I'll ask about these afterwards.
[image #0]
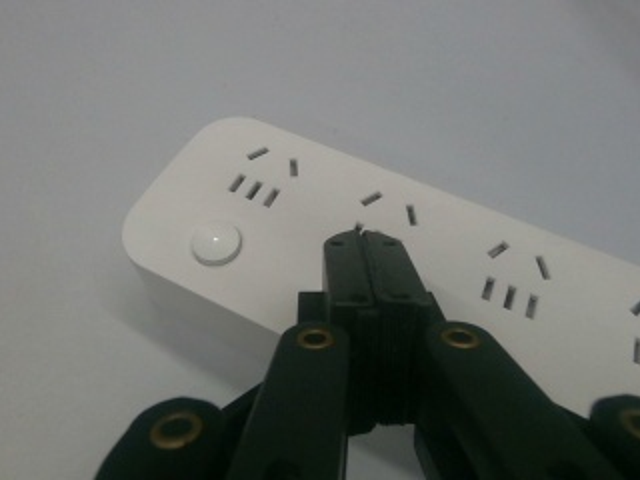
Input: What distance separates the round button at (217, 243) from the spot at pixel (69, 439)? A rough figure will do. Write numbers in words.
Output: seventy-three millimetres
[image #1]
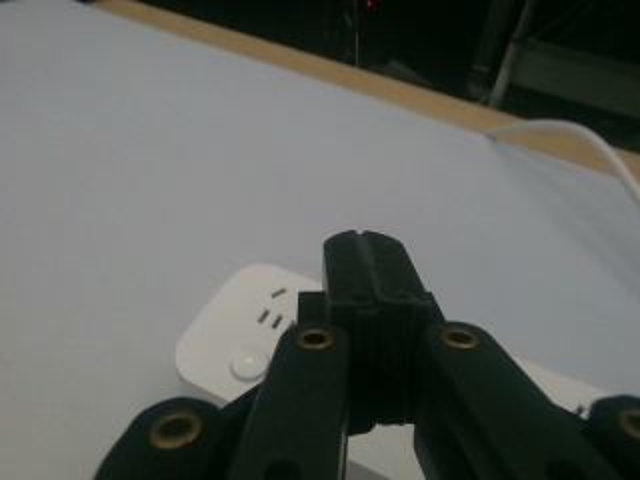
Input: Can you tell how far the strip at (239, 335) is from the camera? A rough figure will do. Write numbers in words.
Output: one hundred seventy-seven millimetres
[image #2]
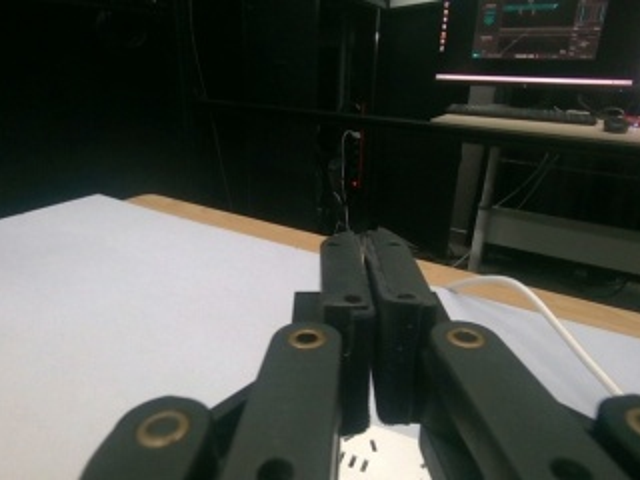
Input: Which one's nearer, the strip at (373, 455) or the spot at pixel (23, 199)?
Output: the strip at (373, 455)
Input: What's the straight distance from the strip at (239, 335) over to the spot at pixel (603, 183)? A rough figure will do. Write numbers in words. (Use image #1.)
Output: three hundred fifteen millimetres
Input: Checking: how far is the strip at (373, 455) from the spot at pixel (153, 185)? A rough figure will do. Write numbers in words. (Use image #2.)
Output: one thousand three hundred twenty-four millimetres
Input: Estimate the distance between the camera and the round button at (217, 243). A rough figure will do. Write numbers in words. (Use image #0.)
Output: one hundred thirty millimetres
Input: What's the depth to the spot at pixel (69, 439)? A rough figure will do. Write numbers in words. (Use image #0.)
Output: one hundred twenty-seven millimetres
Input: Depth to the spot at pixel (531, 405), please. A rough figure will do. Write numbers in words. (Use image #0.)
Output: fifty-six millimetres
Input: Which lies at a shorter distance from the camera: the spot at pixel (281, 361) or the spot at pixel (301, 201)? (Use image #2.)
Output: the spot at pixel (281, 361)
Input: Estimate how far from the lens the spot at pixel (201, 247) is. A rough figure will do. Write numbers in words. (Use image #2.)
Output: five hundred forty-nine millimetres
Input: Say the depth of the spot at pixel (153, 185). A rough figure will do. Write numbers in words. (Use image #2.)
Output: one thousand three hundred eighty-nine millimetres
